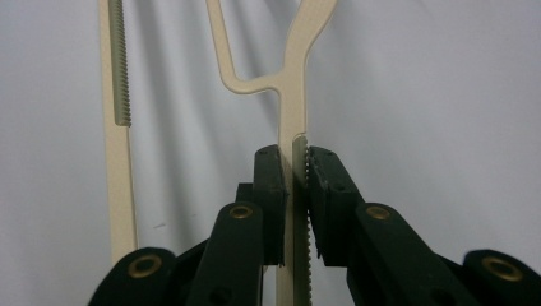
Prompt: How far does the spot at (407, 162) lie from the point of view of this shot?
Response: 156 mm

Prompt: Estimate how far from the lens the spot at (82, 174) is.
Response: 153 mm

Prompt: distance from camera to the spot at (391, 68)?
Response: 168 mm

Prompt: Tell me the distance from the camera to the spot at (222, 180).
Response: 153 mm

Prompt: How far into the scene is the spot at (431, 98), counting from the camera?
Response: 164 mm

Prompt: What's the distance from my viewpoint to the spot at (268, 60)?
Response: 169 mm

